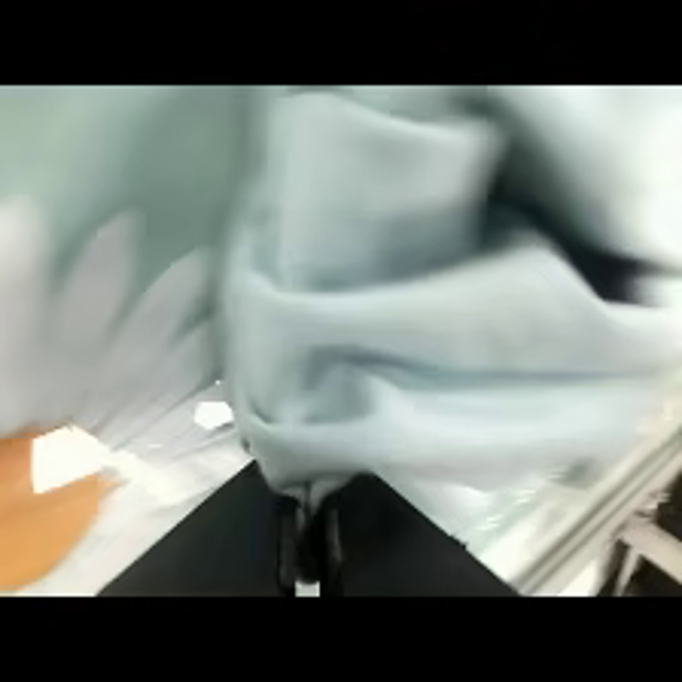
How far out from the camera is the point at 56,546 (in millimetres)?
167

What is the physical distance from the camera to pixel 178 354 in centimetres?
17.3

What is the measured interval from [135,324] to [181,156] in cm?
3.7

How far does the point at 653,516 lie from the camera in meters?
0.589

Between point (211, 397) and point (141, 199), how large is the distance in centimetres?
5.8

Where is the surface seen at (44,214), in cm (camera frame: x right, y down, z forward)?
(-5.0, -2.5, 13.4)

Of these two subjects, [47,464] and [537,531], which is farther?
[537,531]

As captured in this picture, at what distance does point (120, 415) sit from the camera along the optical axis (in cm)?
16.7

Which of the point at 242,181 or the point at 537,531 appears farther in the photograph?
the point at 537,531

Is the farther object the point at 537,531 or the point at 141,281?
the point at 537,531

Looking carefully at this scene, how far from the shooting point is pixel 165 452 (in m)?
0.181

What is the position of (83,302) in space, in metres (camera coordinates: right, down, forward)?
(-0.047, -0.010, 0.148)

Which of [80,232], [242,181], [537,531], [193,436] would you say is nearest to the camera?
[80,232]

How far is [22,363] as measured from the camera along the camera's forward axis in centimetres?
14.4

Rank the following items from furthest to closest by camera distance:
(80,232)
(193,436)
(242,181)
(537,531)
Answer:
1. (537,531)
2. (193,436)
3. (242,181)
4. (80,232)

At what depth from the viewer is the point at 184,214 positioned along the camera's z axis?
0.157 m

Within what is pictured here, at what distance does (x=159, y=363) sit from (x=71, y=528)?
4.3 centimetres

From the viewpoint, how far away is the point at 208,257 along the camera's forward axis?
16.7 cm

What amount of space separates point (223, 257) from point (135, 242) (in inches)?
0.98

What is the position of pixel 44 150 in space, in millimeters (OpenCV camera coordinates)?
(-48, -36, 129)

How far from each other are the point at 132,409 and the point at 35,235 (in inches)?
1.95

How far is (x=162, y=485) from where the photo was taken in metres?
0.185

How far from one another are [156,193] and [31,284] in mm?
31
